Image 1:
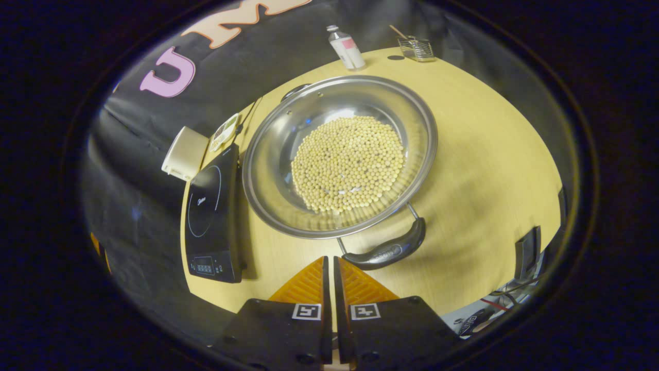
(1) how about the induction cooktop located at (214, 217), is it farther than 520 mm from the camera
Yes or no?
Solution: No
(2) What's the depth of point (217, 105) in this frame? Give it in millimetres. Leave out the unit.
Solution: 510
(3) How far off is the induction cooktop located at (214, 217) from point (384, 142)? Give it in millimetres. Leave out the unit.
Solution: 380
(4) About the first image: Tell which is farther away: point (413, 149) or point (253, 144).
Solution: point (253, 144)
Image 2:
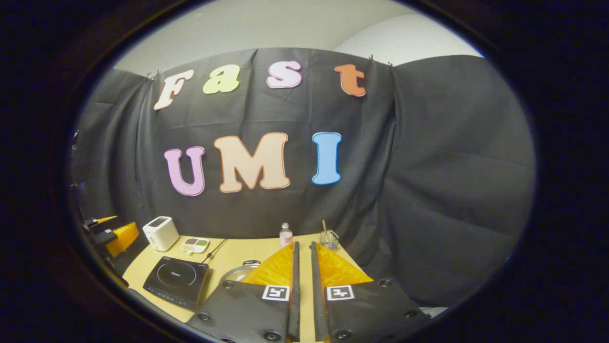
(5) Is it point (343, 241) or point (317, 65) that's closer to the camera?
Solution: point (317, 65)
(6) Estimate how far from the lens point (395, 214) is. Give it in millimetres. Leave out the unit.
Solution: 833
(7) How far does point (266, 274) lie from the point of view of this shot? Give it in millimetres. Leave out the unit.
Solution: 83
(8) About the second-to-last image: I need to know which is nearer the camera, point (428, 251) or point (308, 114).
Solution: point (428, 251)
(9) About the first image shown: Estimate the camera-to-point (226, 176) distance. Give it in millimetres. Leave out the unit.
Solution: 325
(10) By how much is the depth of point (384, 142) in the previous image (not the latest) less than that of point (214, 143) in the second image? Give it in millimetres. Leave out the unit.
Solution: 478
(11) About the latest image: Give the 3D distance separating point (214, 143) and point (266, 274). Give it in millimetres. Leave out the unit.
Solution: 833
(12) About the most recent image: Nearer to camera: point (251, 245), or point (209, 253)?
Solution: point (209, 253)
